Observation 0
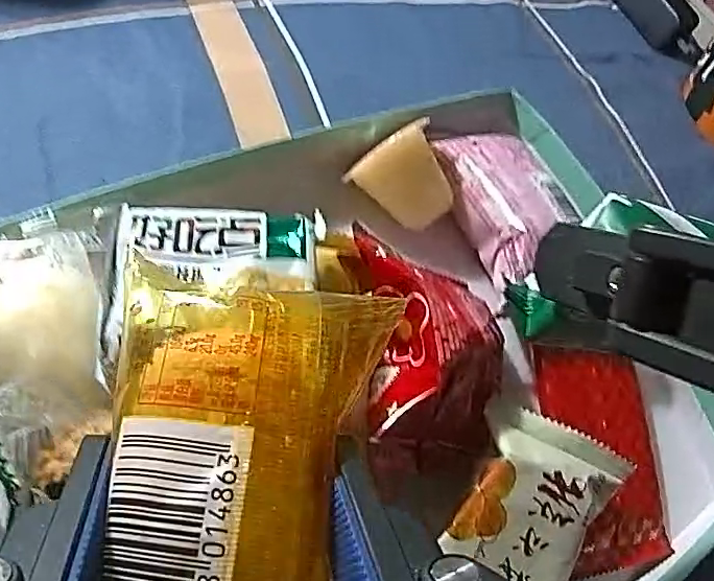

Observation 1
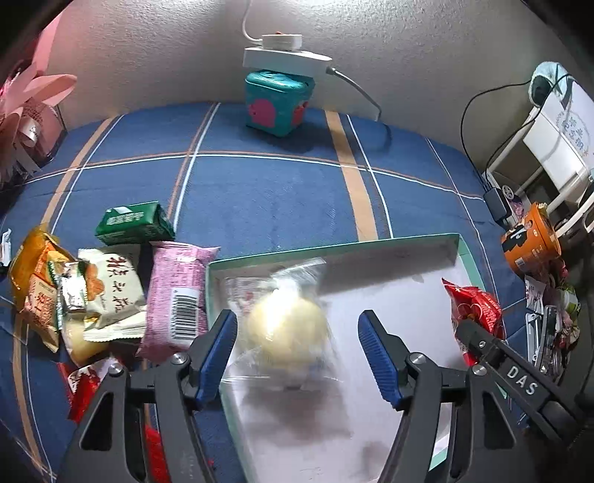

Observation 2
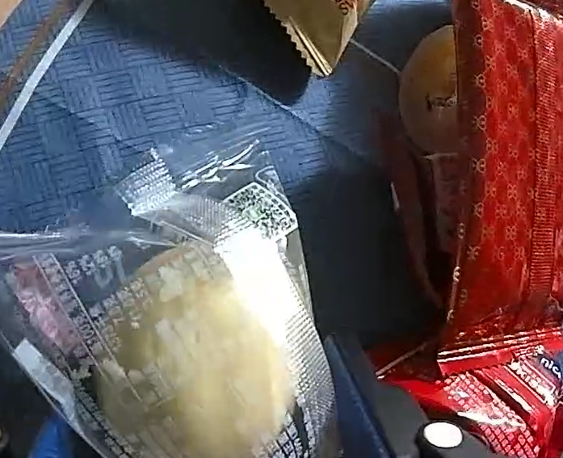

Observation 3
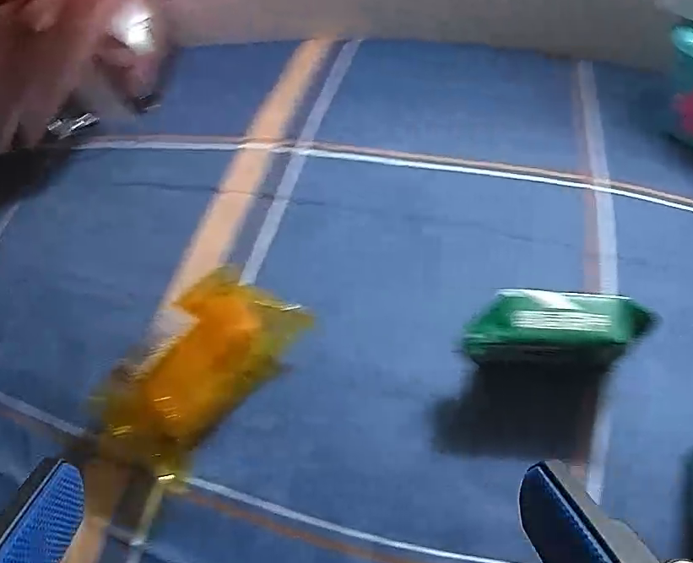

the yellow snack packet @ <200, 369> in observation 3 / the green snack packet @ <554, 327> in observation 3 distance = 15.8 centimeters.
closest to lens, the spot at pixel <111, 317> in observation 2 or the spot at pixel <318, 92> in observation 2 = The spot at pixel <111, 317> in observation 2.
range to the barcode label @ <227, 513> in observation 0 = 9.7 centimeters.
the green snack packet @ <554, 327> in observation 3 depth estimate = 21.0 centimeters.
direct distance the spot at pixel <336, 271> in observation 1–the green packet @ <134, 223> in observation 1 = 18.7 centimeters.
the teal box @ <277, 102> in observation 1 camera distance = 24.4 centimeters.
